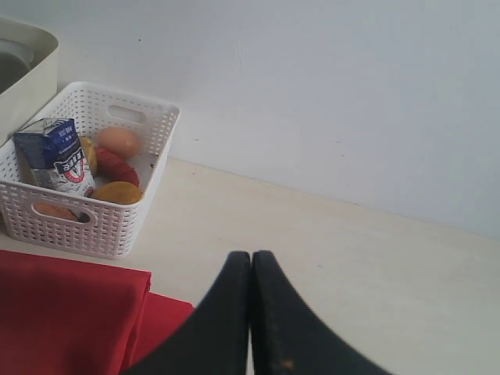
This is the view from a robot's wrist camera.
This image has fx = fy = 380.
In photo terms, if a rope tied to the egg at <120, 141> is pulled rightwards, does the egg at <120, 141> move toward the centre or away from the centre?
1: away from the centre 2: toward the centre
2
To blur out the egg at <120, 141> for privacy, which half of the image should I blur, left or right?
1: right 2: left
2
